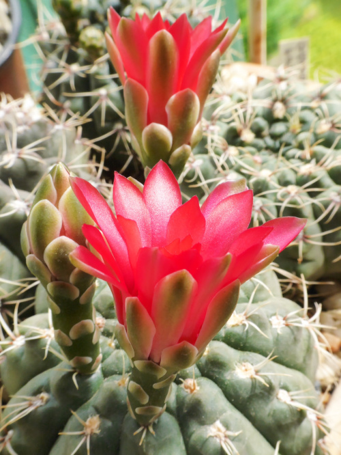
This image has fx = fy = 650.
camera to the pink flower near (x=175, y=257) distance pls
10.6 cm
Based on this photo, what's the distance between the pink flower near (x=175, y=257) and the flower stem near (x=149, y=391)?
3.3 cm
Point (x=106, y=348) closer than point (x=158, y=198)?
no
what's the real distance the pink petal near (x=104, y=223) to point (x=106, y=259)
0.6 cm
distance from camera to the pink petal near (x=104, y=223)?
11.2 cm
